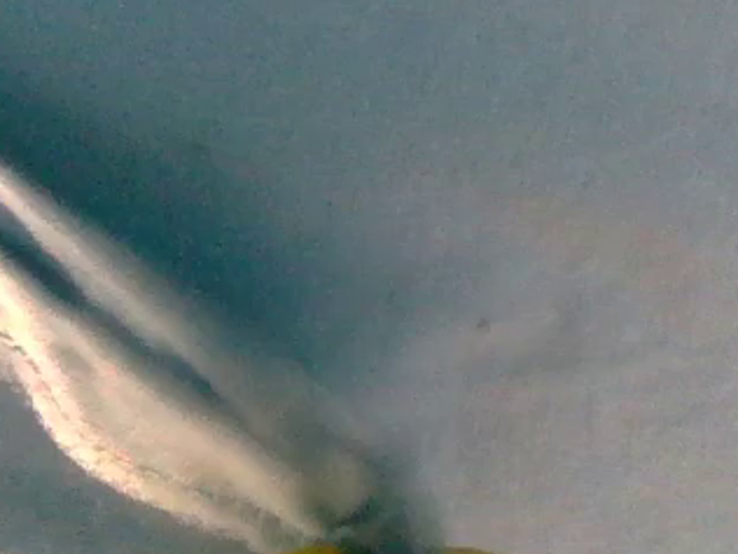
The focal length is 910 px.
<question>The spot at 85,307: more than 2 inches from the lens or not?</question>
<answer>Yes</answer>
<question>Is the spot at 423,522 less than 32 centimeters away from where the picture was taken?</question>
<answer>Yes</answer>
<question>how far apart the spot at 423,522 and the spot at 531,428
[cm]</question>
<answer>Roughly 2.3 centimeters in a straight line.</answer>
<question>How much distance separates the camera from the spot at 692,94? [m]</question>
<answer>About 0.115 meters.</answer>
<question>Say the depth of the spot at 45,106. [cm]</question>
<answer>I'd say 11.2 centimeters.</answer>
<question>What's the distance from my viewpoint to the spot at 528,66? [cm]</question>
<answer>Depth: 11.2 centimeters.</answer>
